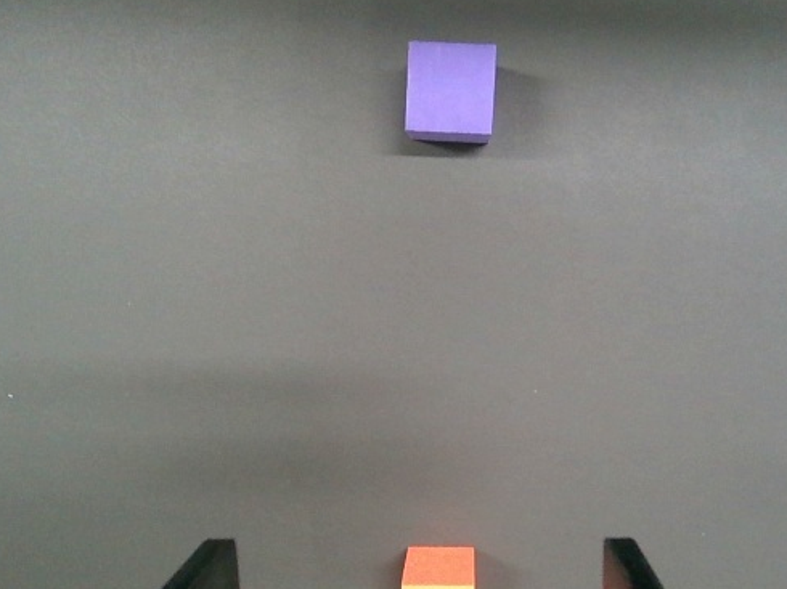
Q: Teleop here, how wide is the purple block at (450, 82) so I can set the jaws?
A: 6.0 cm.
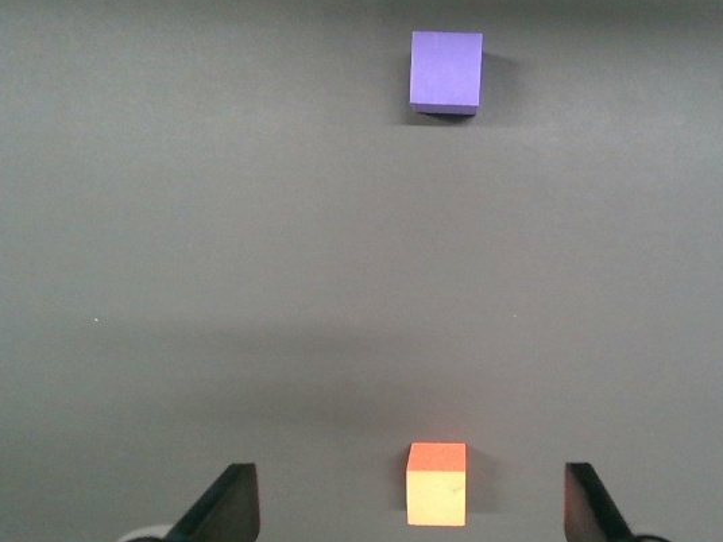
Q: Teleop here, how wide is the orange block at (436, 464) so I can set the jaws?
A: 5.9 cm.
